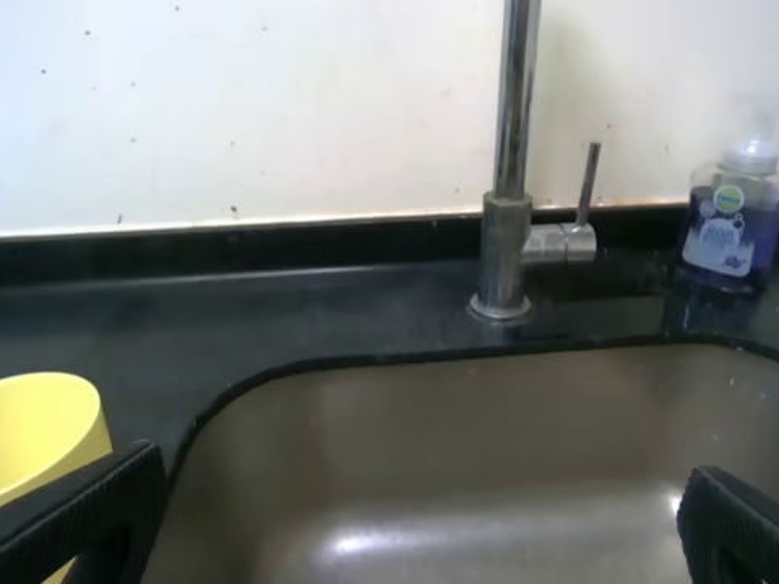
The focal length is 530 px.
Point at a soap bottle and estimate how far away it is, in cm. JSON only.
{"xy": [744, 193], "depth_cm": 44.5}
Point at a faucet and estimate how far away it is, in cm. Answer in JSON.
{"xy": [520, 244], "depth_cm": 41.2}
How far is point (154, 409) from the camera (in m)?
0.344
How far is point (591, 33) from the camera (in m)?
0.453
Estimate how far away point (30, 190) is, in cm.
45.1
